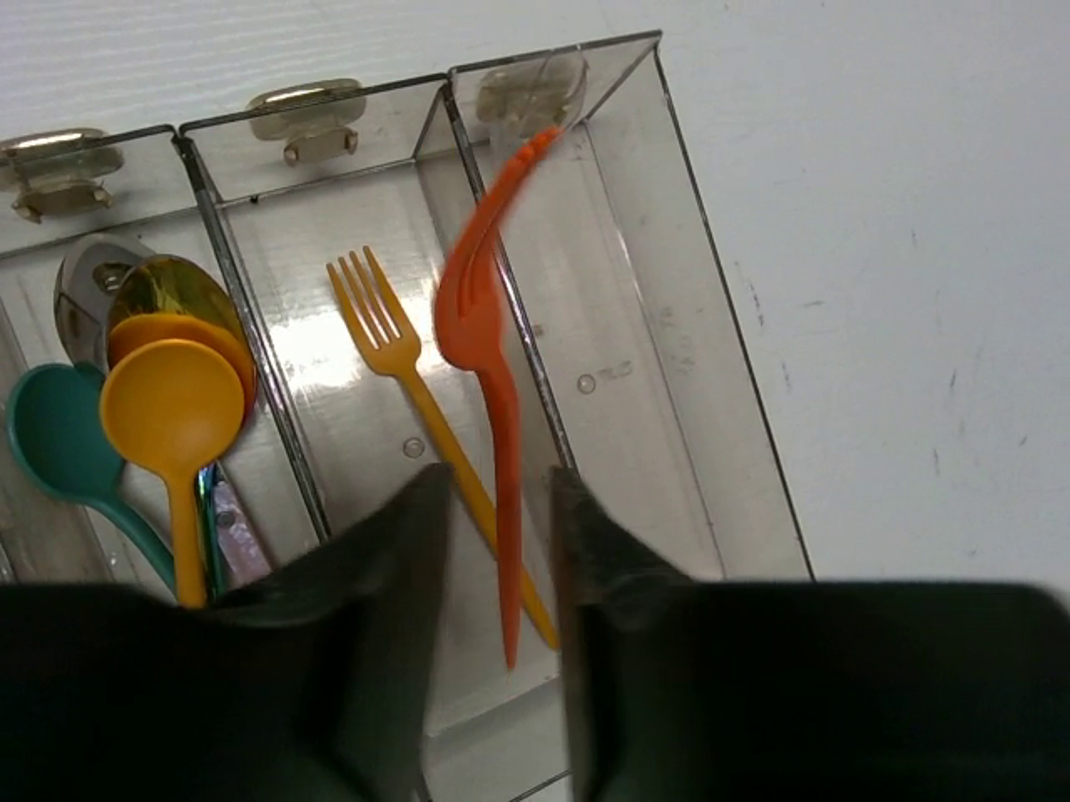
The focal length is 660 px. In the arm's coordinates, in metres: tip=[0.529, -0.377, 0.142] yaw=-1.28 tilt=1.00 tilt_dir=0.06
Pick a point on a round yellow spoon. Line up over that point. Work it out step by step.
Round yellow spoon: at (173, 400)
Going straight down, the gripper lands at: (412, 469)
Error right in the picture ≈ -0.082 m
Error up in the picture ≈ 0.023 m
Picture right, in the arm's axes = (cos(yaw), sin(yaw)) = (cos(-1.28), sin(-1.28)) = (0.287, -0.958)
Picture up, in the arm's axes = (-sin(yaw), cos(yaw)) = (0.958, 0.287)
Move = error right * picture right + error up * picture up = -0.082 * (0.287, -0.958) + 0.023 * (0.958, 0.287) = (-0.002, 0.085) m
New position = tip + move = (0.529, -0.377) + (-0.002, 0.085) = (0.527, -0.292) m
Length of the move = sqrt((-0.002)^2 + 0.085^2) = 0.085 m
Already lined up (within 0.02 m)? 0.085 >= 0.02, so no
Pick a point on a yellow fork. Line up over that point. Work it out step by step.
Yellow fork: at (385, 335)
Going straight down, the gripper lands at: (412, 469)
Error right in the picture ≈ -0.013 m
Error up in the picture ≈ 0.052 m
Picture right, in the arm's axes = (cos(yaw), sin(yaw)) = (cos(-1.28), sin(-1.28)) = (0.287, -0.958)
Picture up, in the arm's axes = (-sin(yaw), cos(yaw)) = (0.958, 0.287)
Move = error right * picture right + error up * picture up = -0.013 * (0.287, -0.958) + 0.052 * (0.958, 0.287) = (0.046, 0.027) m
New position = tip + move = (0.529, -0.377) + (0.046, 0.027) = (0.575, -0.350) m
Length of the move = sqrt(0.046^2 + 0.027^2) = 0.053 m
Already lined up (within 0.02 m)? 0.053 >= 0.02, so no
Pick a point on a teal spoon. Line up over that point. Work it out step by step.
Teal spoon: at (61, 446)
Going straight down, the gripper lands at: (412, 469)
Error right in the picture ≈ -0.114 m
Error up in the picture ≈ 0.008 m
Picture right, in the arm's axes = (cos(yaw), sin(yaw)) = (cos(-1.28), sin(-1.28)) = (0.287, -0.958)
Picture up, in the arm's axes = (-sin(yaw), cos(yaw)) = (0.958, 0.287)
Move = error right * picture right + error up * picture up = -0.114 * (0.287, -0.958) + 0.008 * (0.958, 0.287) = (-0.025, 0.112) m
New position = tip + move = (0.529, -0.377) + (-0.025, 0.112) = (0.504, -0.265) m
Length of the move = sqrt((-0.025)^2 + 0.112^2) = 0.115 m
Already lined up (within 0.02 m)? 0.115 >= 0.02, so no
